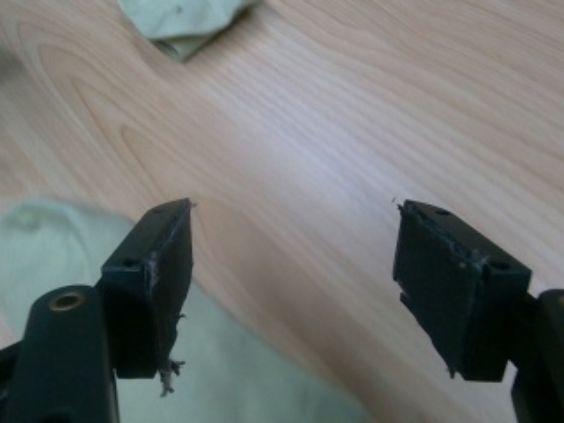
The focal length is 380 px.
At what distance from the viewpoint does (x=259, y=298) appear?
0.160 meters

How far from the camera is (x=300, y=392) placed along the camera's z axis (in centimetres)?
14.0

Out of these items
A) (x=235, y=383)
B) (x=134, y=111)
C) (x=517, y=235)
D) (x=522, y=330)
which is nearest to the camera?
(x=522, y=330)

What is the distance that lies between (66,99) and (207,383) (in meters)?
0.169

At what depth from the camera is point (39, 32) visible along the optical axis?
0.226 meters

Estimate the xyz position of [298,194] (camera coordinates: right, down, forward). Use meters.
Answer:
(0.007, -0.008, 0.177)

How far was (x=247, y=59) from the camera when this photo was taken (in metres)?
0.209

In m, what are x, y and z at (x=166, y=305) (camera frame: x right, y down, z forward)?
(-0.024, 0.020, 0.078)

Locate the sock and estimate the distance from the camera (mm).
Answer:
(60, 265), 165 mm

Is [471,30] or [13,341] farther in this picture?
[471,30]

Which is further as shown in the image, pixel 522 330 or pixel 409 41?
pixel 409 41

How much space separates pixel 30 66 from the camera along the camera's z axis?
0.708ft

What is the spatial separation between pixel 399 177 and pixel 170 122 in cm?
11.7

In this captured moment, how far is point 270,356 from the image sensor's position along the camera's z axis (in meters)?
0.150

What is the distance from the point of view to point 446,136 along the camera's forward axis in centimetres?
18.4

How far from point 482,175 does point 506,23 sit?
0.306 ft

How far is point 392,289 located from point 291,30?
149mm

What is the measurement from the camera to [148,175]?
0.184 metres
